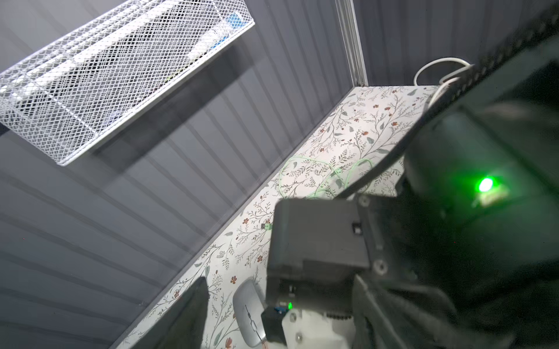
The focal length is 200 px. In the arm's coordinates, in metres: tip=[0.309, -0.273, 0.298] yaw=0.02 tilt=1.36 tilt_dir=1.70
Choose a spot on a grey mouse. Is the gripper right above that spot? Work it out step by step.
Grey mouse: pixel (247, 303)
Spot straight below the gripper: (298, 301)
Error right in the image: about -0.196 m
Error up in the image: about 0.095 m
Image right, in the arm's axes = (cos(yaw), sin(yaw)) = (cos(0.02), sin(0.02)) = (1.000, 0.020)
Image up, in the arm's axes = (-sin(yaw), cos(yaw)) = (-0.020, 1.000)
Move = error right * image right + error up * image up = -0.196 * (1.000, 0.020) + 0.095 * (-0.020, 1.000) = (-0.198, 0.091) m
Target = tip + move = (0.309, -0.273) + (-0.198, 0.091) = (0.111, -0.182) m
Distance to move = sqrt((-0.198)^2 + 0.091^2) = 0.218 m
Lined up (within 0.02 m)? 0.218 >= 0.02, so no
